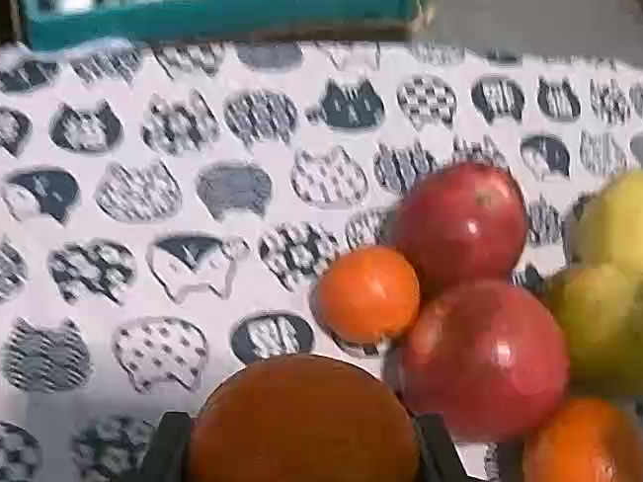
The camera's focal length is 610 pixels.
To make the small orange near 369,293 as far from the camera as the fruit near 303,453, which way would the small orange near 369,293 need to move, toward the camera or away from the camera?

Toward the camera

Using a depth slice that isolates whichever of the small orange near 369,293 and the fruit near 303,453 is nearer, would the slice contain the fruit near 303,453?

Yes

